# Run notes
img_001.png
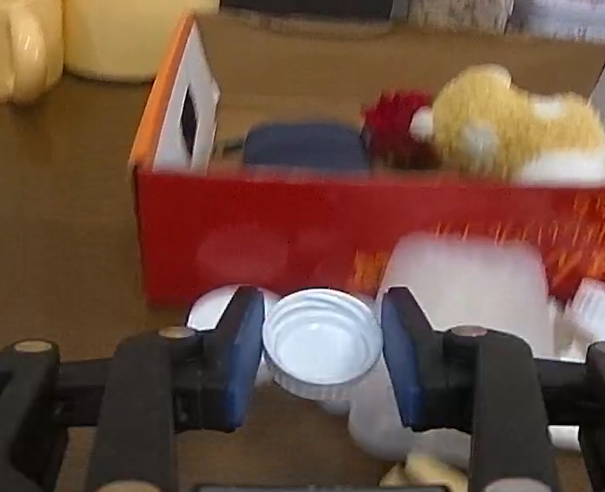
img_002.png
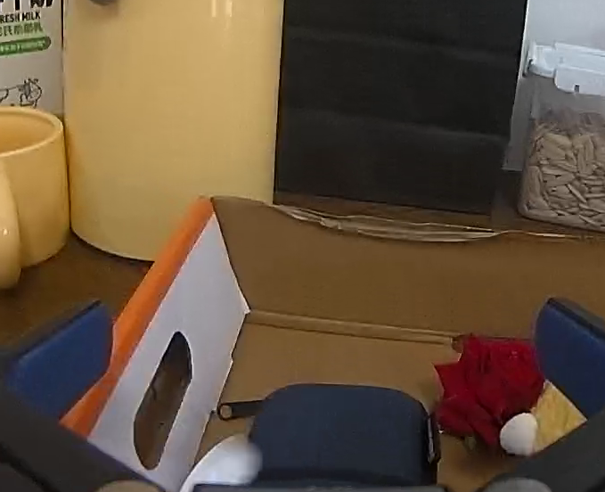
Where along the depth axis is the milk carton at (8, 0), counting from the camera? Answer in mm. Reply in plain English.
It's about 425 millimeters away.

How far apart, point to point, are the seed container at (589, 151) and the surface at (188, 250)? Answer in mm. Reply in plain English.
Roughly 321 millimeters in a straight line.

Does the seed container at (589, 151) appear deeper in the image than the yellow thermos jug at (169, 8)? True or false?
True.

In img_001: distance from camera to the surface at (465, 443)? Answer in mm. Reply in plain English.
Looks like 205 millimeters.

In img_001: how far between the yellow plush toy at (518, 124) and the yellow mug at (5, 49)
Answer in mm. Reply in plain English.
Roughly 345 millimeters.

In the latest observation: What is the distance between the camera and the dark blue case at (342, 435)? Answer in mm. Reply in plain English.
About 238 millimeters from the camera.

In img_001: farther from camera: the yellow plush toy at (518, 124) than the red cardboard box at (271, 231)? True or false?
True.

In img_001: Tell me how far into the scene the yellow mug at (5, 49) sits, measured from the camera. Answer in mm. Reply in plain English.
423 millimeters from the camera.

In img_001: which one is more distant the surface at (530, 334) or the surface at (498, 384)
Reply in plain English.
The surface at (530, 334) is further.

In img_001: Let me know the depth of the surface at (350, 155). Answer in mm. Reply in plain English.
Estimated at 342 millimeters.

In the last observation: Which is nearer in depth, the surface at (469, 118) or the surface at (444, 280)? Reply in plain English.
The surface at (444, 280) is nearer the lens.

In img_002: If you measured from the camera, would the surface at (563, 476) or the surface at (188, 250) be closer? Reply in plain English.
Looks like the surface at (563, 476).

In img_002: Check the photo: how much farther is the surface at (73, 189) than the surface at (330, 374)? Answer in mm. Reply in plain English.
The surface at (73, 189) is farther by 83 millimeters.

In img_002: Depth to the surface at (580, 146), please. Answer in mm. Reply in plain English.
Roughly 458 millimeters.

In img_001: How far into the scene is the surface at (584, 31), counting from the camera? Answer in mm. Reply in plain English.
I'd estimate 614 millimeters.

